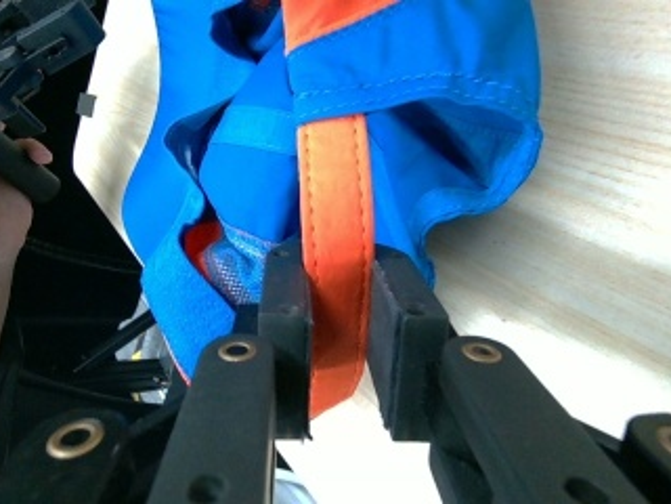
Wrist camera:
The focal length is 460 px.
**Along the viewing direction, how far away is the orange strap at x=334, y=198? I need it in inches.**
3.6 inches

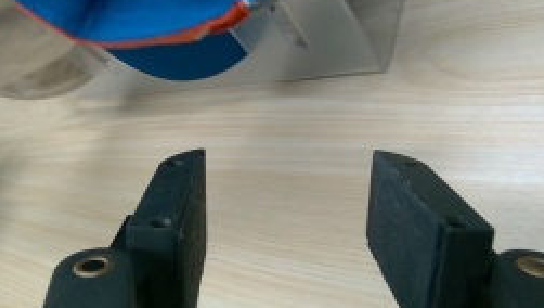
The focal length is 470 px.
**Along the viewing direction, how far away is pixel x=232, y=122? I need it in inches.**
11.4 inches

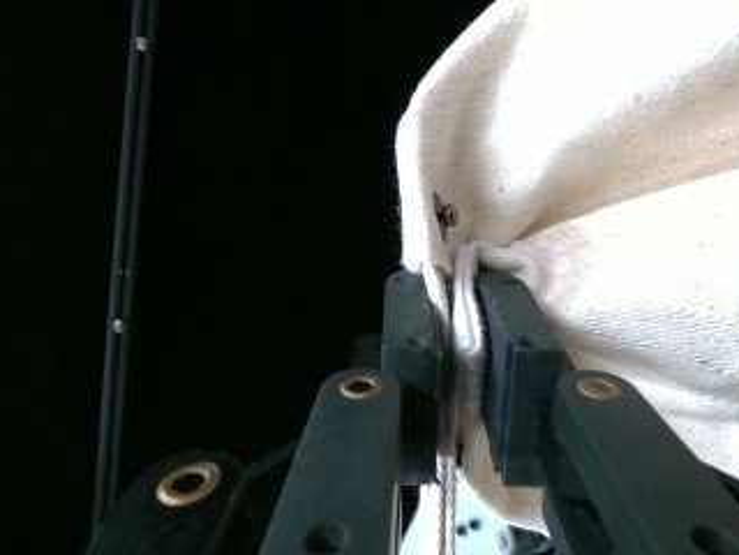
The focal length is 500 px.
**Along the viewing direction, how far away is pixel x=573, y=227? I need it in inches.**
5.5 inches

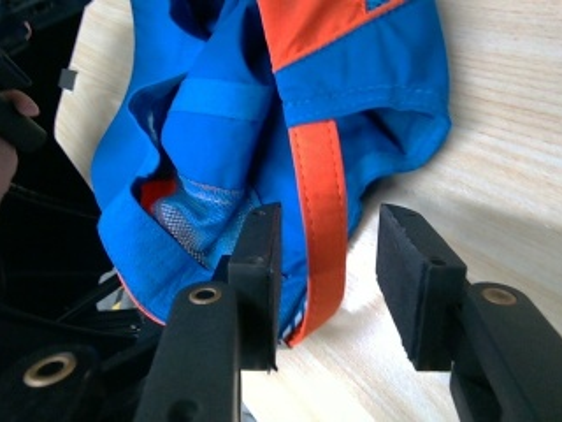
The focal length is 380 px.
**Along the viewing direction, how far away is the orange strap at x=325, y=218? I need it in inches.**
4.5 inches

